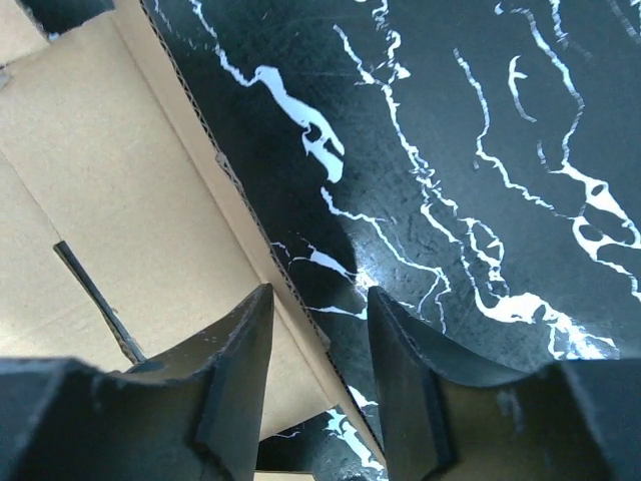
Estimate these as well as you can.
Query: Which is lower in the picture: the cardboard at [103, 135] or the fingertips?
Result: the fingertips
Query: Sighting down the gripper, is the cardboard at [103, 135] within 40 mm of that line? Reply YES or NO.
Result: NO
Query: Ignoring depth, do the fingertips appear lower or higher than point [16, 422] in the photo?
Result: higher
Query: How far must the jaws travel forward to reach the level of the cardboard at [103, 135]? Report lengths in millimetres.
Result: 43 mm
